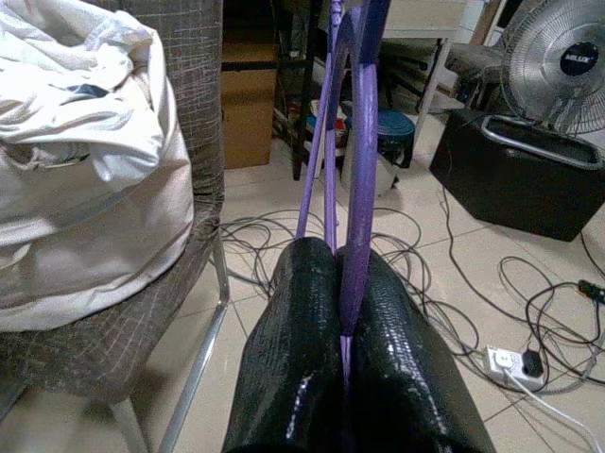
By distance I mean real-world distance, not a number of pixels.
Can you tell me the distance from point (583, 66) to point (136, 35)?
1.314m

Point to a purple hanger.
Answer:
(359, 170)

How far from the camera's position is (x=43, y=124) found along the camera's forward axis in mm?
326

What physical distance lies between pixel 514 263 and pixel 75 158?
1417 millimetres

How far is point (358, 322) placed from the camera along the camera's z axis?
0.214ft

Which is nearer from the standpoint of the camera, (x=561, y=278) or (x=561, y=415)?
(x=561, y=415)

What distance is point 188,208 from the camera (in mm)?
642

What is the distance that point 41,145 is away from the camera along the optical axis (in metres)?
0.331

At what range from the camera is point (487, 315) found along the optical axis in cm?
117.9

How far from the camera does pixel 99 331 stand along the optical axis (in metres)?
0.546

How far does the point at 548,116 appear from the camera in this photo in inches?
54.12

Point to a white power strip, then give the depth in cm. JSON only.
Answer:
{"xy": [510, 362], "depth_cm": 100.9}

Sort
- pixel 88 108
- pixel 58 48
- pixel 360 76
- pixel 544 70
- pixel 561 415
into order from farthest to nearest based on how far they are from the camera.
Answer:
pixel 544 70, pixel 561 415, pixel 58 48, pixel 88 108, pixel 360 76

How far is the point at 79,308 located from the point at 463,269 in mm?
1170

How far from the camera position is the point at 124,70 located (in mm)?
483

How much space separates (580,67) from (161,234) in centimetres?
133.9

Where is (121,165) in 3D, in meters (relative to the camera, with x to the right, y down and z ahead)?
(-0.178, -0.057, 0.379)

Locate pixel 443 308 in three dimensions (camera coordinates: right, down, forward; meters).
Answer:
(0.446, 0.268, 1.186)

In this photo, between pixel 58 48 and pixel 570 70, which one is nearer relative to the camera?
pixel 58 48
